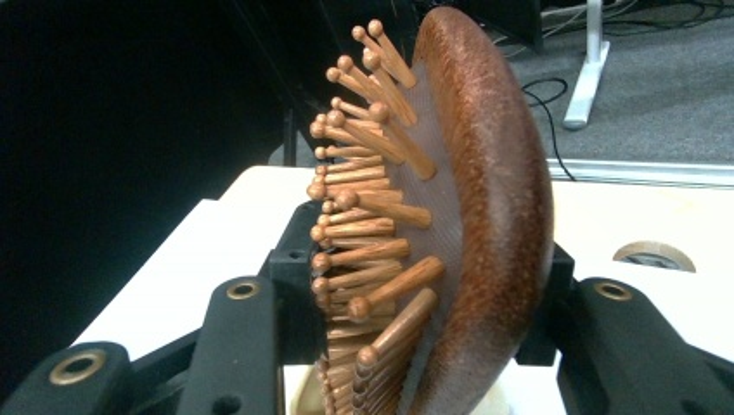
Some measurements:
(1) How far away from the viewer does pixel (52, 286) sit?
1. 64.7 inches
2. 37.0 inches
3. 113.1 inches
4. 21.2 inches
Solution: 2
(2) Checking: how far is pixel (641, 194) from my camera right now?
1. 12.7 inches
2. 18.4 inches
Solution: 1
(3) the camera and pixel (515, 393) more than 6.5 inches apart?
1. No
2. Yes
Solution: 2
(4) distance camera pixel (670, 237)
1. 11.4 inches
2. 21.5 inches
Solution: 1
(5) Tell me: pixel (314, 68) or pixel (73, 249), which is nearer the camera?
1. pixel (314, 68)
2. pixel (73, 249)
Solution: 2
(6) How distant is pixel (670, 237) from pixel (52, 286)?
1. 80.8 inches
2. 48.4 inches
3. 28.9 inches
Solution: 2
